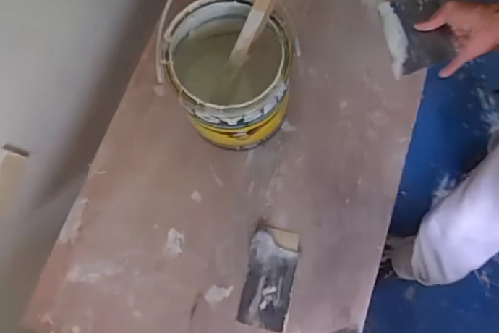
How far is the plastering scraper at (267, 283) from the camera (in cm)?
67.8
